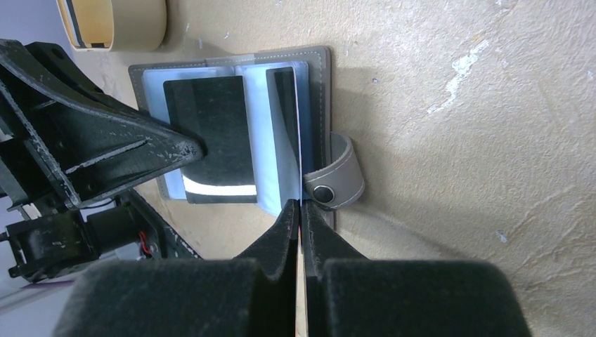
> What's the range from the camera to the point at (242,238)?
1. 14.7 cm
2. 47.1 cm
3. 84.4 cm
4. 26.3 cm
4
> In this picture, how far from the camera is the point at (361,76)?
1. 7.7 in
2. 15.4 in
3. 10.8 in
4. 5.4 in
4
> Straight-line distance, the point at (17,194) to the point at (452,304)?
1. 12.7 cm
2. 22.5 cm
2
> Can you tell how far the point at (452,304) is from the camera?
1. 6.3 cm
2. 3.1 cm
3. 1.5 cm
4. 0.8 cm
2
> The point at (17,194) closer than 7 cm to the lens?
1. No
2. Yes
1
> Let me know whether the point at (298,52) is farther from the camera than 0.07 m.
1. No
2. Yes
2
